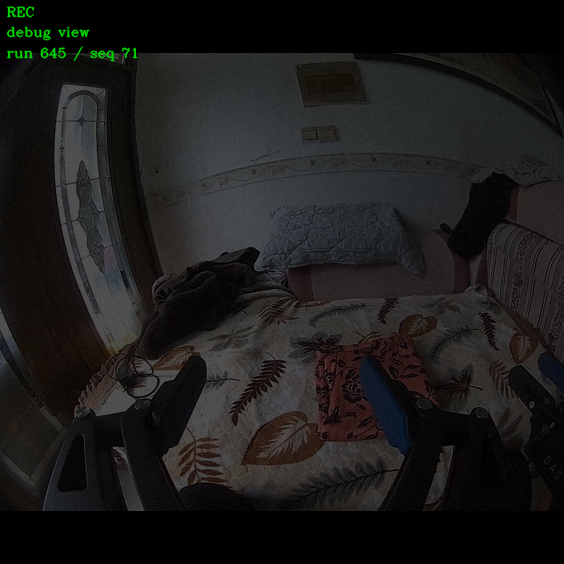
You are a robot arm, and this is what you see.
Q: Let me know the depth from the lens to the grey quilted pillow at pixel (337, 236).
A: Maybe 79 centimeters.
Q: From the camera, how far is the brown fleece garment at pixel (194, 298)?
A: That's 73 centimeters.
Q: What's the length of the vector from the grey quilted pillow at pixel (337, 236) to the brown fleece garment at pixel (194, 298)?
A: They're about 55 centimeters apart.
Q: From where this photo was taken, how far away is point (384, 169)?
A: Point (384, 169) sits about 92 centimeters away.
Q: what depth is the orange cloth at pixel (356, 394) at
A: 37 centimeters or so.
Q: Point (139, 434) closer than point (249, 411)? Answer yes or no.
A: yes
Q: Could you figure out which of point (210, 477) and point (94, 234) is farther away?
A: Point (94, 234) is deeper.
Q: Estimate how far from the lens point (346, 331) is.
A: It's roughly 65 centimeters from the lens.
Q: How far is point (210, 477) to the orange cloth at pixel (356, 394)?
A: About 32 centimeters.
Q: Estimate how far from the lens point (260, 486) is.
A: 26 centimeters, roughly.
